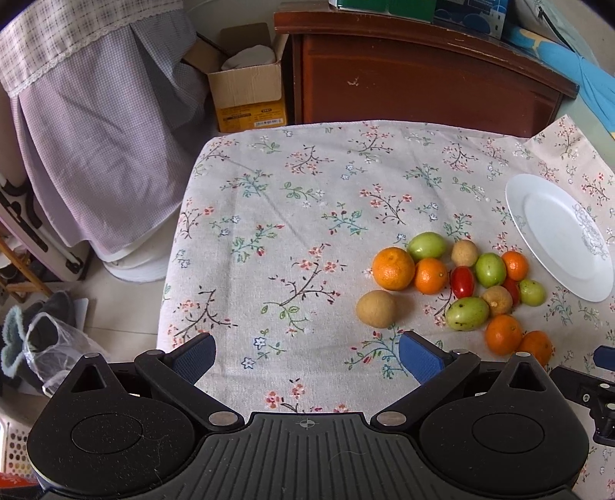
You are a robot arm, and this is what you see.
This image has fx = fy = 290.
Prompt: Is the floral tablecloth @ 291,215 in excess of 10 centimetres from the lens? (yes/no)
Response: yes

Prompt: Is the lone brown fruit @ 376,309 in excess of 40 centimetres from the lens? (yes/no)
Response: no

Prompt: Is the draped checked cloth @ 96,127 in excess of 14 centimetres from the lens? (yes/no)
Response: yes

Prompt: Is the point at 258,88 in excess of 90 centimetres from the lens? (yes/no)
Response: no

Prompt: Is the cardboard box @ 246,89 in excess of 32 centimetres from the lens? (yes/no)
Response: yes

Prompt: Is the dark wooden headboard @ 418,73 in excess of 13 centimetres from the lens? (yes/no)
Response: yes

